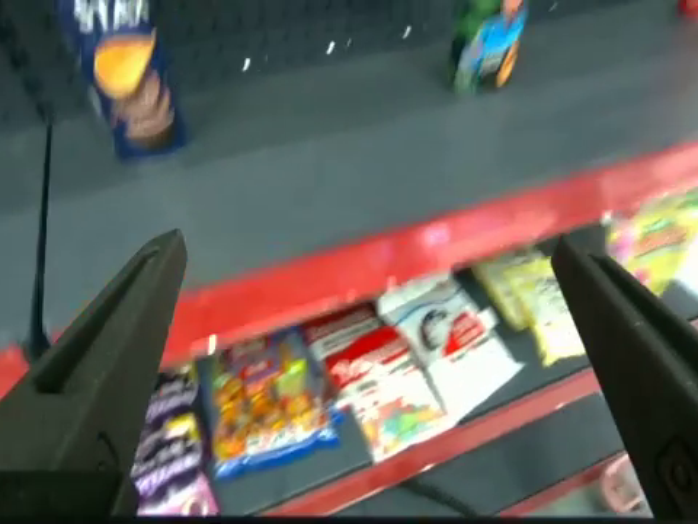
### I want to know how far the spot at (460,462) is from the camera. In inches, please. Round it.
39

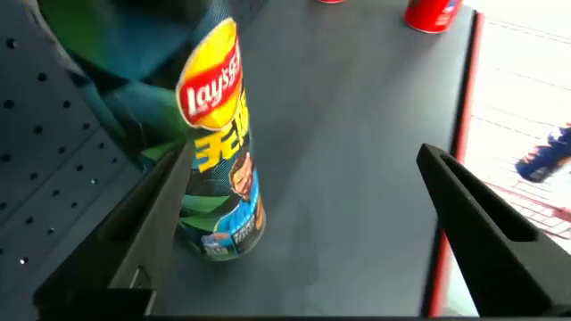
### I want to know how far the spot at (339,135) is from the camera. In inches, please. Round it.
11

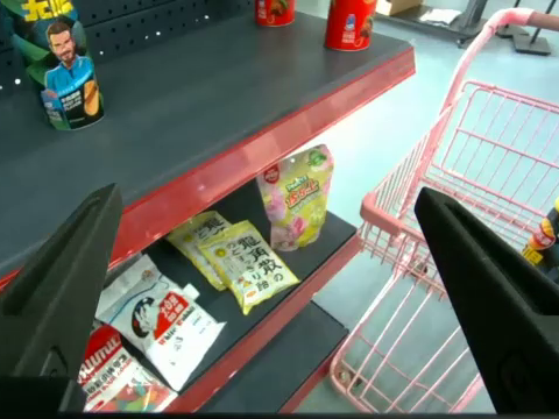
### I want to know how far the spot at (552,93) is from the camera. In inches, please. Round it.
96

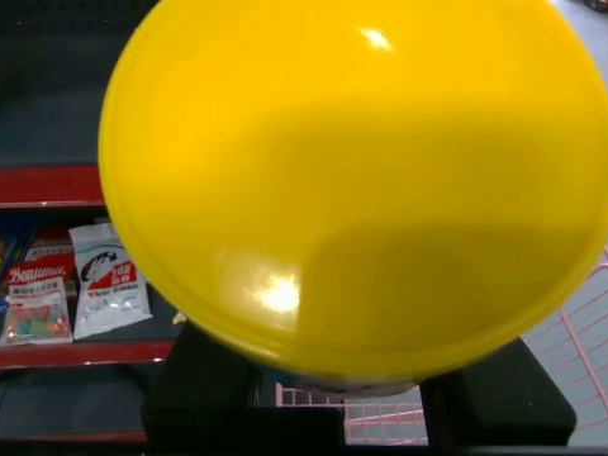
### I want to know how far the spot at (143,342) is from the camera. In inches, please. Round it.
29

